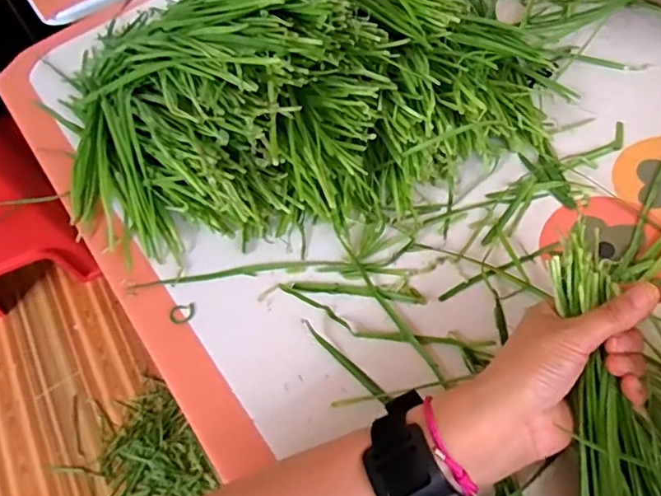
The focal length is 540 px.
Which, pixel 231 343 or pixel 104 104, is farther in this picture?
pixel 104 104

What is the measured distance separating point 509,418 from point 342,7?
326 millimetres

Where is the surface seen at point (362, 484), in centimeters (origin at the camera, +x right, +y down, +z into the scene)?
(1.9, 12.2, 29.8)

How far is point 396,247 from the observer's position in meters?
0.428

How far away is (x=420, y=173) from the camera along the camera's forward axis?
0.429m

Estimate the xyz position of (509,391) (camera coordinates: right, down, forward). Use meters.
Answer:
(0.096, 0.075, 0.291)

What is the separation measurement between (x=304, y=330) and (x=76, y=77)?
16.35 inches

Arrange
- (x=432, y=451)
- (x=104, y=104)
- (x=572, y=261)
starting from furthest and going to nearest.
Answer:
1. (x=104, y=104)
2. (x=572, y=261)
3. (x=432, y=451)

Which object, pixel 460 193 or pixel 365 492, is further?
pixel 460 193

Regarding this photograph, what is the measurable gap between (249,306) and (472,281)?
0.170 m

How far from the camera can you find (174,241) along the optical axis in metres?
0.467

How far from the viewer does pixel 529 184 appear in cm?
43.5

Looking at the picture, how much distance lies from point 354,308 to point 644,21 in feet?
1.432

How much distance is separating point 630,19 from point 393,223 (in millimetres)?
359

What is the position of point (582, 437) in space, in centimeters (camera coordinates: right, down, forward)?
(14.0, 10.3, 30.0)

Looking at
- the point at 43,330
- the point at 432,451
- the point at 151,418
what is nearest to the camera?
the point at 432,451

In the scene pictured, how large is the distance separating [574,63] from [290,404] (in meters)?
0.406

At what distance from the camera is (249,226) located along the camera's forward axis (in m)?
0.466

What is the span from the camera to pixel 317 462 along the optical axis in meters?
0.309

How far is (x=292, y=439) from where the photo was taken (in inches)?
14.59

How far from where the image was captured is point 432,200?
17.59 inches

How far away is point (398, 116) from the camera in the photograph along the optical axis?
1.387ft

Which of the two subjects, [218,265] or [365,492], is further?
[218,265]
